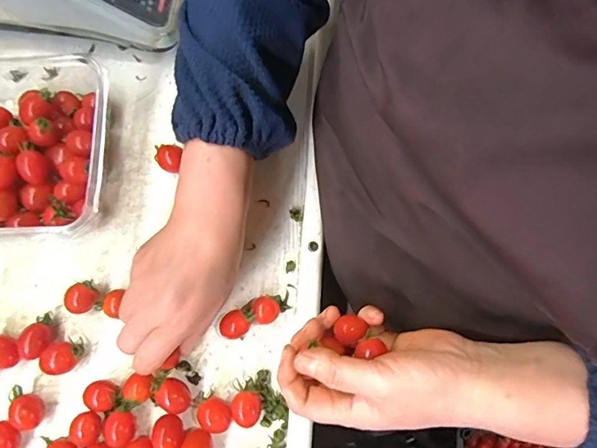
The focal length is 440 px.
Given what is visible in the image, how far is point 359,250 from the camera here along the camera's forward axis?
370 mm

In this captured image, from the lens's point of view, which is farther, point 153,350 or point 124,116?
point 124,116

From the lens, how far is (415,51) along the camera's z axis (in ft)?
0.733

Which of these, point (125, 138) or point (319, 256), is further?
point (125, 138)

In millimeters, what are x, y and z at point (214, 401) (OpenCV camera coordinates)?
(-70, 147, 362)

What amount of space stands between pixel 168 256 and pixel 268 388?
0.144 meters

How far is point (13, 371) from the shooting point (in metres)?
0.378

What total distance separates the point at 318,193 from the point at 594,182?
0.830 ft

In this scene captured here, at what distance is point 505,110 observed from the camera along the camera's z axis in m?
0.191

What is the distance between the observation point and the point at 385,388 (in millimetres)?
271

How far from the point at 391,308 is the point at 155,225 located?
0.232 metres

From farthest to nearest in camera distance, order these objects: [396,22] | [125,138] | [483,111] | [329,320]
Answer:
[125,138] → [329,320] → [396,22] → [483,111]

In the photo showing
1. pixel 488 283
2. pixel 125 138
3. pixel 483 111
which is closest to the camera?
pixel 483 111

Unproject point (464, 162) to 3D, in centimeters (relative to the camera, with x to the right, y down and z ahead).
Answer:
(8.0, -3.0, 21.1)

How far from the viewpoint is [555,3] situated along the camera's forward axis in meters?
0.161

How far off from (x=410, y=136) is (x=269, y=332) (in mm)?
229

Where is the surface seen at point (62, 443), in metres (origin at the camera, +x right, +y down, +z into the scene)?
(-0.191, 0.177, 0.353)

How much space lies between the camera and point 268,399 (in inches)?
14.60

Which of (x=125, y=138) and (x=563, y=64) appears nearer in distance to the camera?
(x=563, y=64)

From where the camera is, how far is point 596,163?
0.172 m

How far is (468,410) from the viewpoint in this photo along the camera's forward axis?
27.2cm

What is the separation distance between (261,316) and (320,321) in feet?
0.240
